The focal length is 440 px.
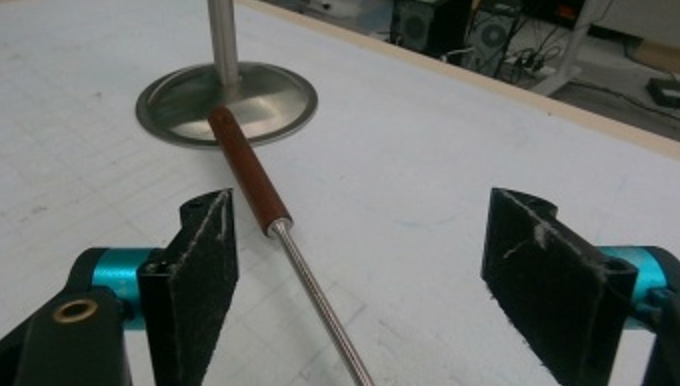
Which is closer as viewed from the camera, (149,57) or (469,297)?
(469,297)

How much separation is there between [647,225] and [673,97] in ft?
6.401

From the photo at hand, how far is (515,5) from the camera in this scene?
5.397 ft

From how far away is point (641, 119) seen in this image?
1731mm

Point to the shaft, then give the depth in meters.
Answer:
(323, 315), 0.187 meters

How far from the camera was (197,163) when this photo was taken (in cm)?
29.1

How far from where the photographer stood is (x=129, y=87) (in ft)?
1.205

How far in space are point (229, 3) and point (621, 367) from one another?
1.035ft

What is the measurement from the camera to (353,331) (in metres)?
0.200

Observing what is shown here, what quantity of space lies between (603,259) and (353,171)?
22.8 cm

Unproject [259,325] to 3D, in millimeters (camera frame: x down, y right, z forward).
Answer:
(61, -38, 199)

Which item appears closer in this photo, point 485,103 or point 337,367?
point 337,367

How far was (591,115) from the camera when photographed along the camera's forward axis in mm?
383

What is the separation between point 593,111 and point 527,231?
76.88 inches

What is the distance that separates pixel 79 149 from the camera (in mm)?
294

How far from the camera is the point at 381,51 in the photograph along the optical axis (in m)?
0.461

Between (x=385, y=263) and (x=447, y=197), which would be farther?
(x=447, y=197)

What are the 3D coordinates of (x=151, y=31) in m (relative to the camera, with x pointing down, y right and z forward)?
(-0.178, -0.208, 0.468)
